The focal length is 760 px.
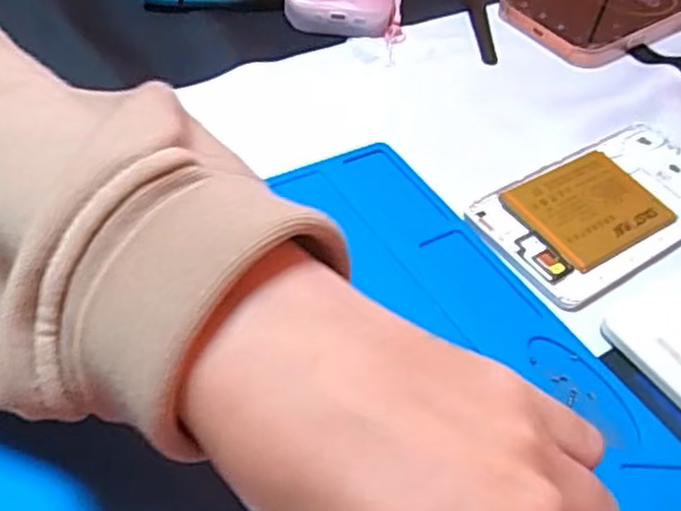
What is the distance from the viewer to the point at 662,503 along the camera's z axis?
27.2 centimetres

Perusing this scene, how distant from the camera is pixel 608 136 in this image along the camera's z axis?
16.30 inches

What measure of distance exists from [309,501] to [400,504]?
0.067 feet

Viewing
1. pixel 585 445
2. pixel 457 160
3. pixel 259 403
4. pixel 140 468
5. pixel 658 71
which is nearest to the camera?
pixel 259 403

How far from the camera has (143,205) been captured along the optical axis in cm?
17.8

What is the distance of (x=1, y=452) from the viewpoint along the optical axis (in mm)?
260

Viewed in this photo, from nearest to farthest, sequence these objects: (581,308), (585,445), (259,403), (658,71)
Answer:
(259,403) < (585,445) < (581,308) < (658,71)

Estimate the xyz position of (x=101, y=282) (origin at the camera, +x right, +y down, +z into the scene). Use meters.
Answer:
(-0.053, 0.006, 0.171)

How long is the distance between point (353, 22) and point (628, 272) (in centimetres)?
22.0

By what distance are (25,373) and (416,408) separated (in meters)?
0.092

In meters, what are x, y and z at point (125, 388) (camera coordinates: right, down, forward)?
(-0.048, 0.030, 0.172)

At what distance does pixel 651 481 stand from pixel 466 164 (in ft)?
0.579

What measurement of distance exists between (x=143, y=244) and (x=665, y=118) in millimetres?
354

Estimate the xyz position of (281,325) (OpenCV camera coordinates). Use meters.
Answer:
(-0.013, 0.016, 0.175)

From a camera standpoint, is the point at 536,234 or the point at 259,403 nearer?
the point at 259,403

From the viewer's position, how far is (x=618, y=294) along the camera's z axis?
13.27 inches

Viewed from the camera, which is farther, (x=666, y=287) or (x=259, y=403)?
(x=666, y=287)

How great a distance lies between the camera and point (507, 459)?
0.178 meters

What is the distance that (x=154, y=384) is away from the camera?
0.553 ft

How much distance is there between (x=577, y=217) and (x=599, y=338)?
0.069m

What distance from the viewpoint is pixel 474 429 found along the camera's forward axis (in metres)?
0.181

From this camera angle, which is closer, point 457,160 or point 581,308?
point 581,308

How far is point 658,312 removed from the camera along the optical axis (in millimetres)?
326
